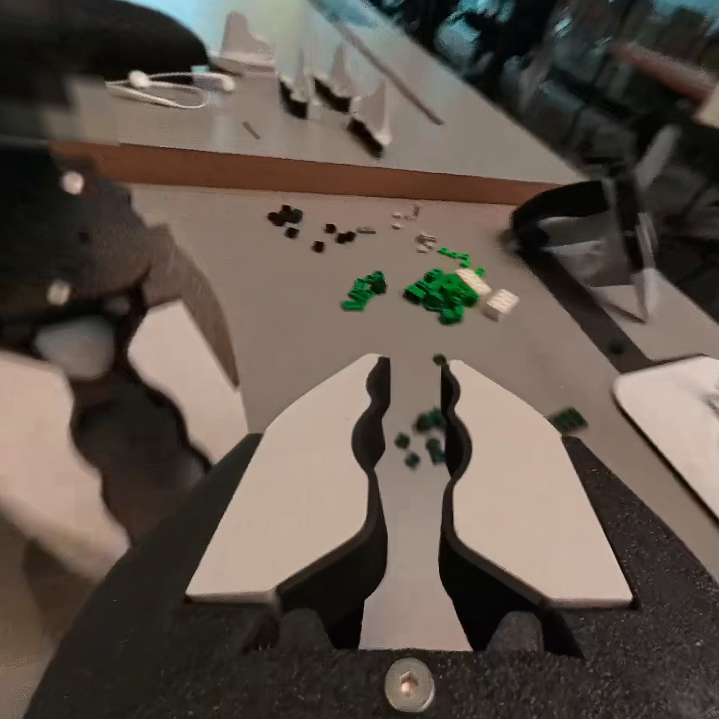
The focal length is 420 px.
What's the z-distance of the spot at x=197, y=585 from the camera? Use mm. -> 65 mm.
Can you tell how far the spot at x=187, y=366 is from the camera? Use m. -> 0.175 m.
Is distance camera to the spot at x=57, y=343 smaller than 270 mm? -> Yes.
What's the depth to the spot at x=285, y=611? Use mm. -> 61 mm.
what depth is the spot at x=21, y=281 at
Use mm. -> 157 mm.
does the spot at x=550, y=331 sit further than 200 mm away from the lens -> Yes.
